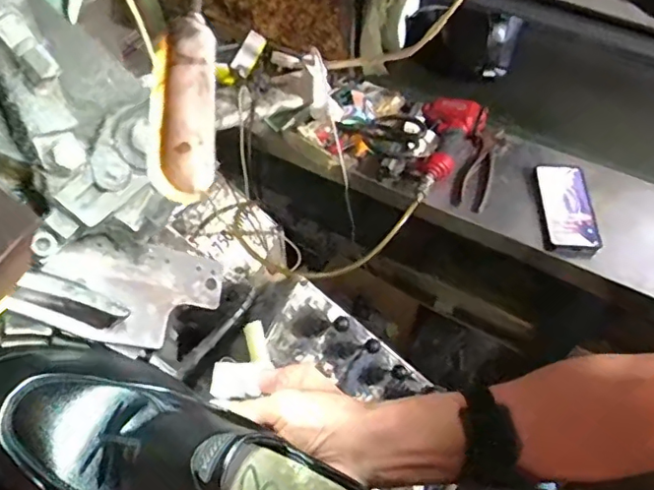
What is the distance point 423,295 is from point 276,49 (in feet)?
2.71

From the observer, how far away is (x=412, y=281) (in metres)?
1.63

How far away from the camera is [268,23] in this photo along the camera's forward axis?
3.853 ft

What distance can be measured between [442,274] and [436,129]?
0.60 metres

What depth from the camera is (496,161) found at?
3.325 feet

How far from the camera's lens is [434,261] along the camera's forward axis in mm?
1568

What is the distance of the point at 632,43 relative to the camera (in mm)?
1269

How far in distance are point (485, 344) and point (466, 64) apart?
0.83m

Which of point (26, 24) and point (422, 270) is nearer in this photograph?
point (26, 24)

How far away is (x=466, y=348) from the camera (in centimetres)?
166.6

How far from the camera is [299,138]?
1.03 meters

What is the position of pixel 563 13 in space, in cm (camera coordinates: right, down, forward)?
(56.1, -54.9, 132.1)

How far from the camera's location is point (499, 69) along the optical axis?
116.2 centimetres

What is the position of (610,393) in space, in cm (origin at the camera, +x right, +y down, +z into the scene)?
(20.8, 10.9, 40.9)

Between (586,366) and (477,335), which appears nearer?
(586,366)

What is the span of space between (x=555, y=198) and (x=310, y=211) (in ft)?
3.12

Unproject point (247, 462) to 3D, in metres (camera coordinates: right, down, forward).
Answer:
(-0.045, 0.125, 0.320)

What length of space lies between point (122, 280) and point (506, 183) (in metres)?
0.72

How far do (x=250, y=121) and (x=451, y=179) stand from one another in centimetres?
40.1

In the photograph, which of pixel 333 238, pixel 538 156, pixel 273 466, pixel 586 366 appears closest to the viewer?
pixel 273 466

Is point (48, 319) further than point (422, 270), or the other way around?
point (422, 270)

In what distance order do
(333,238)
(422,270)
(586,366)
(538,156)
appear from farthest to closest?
(333,238) > (422,270) > (538,156) > (586,366)

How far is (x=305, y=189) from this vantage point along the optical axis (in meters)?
1.74
